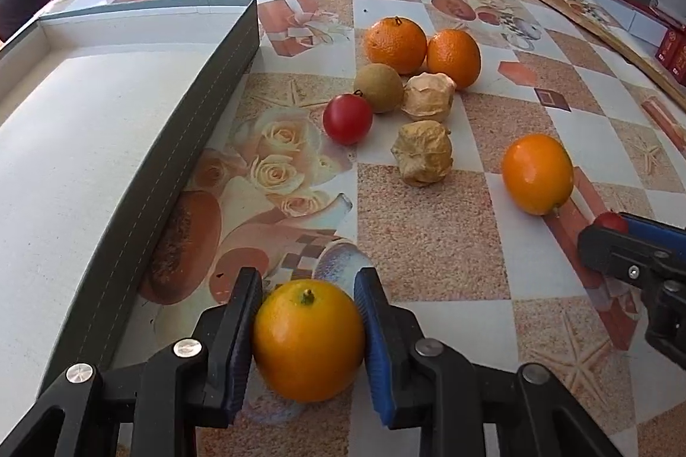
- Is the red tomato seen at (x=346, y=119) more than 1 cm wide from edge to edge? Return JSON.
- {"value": true}
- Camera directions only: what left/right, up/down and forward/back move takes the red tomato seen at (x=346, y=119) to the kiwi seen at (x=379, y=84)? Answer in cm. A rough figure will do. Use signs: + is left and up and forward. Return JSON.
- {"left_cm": -2, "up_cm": 2, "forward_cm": 1}
